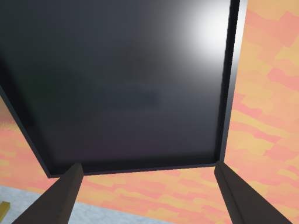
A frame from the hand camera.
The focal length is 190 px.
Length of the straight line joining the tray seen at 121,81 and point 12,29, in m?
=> 0.116 metres
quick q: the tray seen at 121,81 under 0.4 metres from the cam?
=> yes
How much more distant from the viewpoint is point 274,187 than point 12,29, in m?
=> Something like 0.134 metres.
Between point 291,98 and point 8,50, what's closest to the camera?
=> That's point 8,50.
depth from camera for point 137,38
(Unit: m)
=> That's 0.191 metres.
